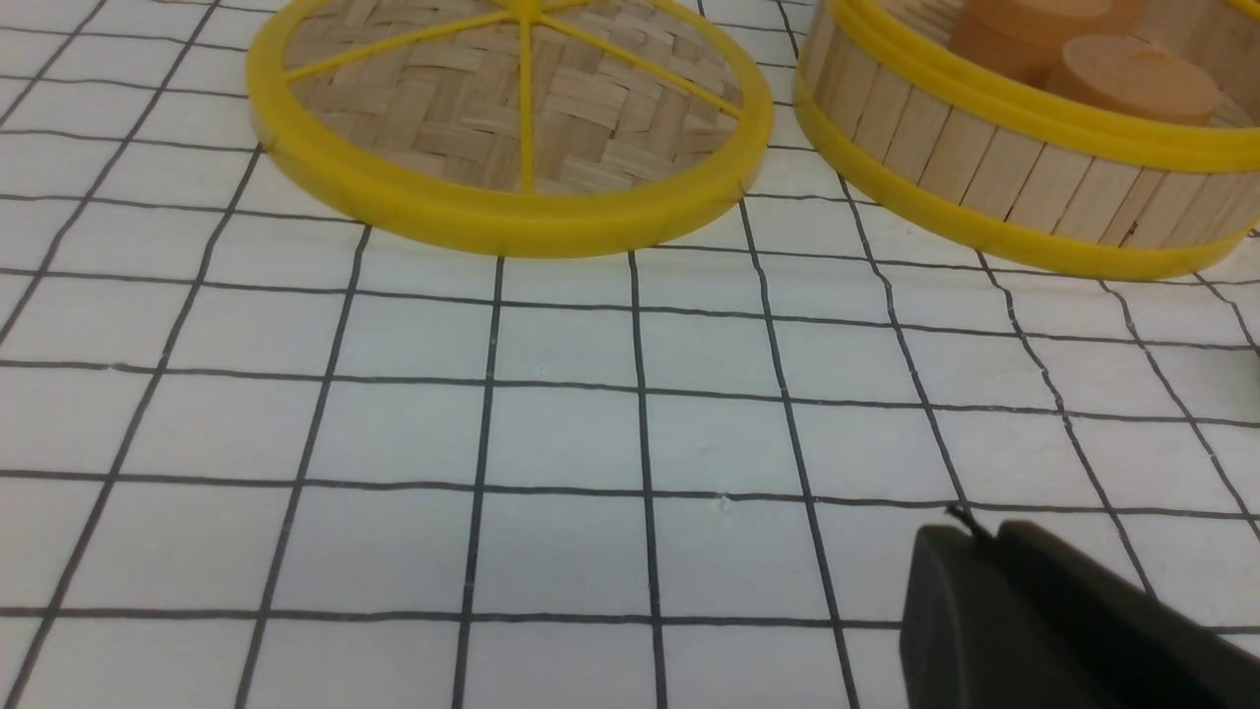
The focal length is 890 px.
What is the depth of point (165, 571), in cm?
22.3
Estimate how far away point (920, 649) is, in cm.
11.2
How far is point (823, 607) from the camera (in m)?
0.241
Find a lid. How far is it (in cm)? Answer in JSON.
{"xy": [512, 108], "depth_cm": 33.5}
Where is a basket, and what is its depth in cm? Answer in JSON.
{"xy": [1024, 149], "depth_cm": 33.4}
